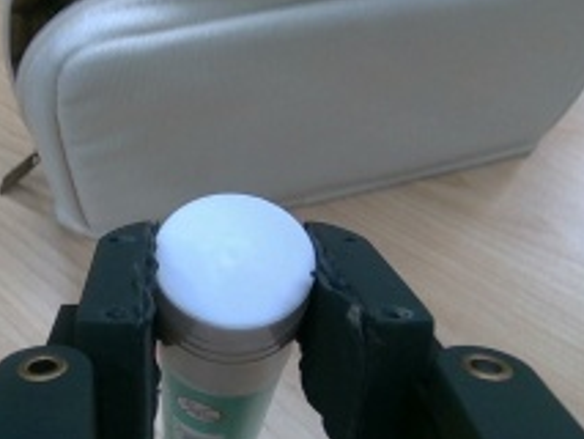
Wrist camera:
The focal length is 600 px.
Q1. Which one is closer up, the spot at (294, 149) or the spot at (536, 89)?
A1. The spot at (294, 149).

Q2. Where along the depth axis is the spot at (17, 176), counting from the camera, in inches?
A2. 9.2 inches.

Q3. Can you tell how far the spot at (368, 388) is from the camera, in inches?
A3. 3.1 inches.

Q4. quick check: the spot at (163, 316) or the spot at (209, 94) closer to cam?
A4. The spot at (163, 316).

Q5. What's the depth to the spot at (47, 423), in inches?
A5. 2.2 inches.

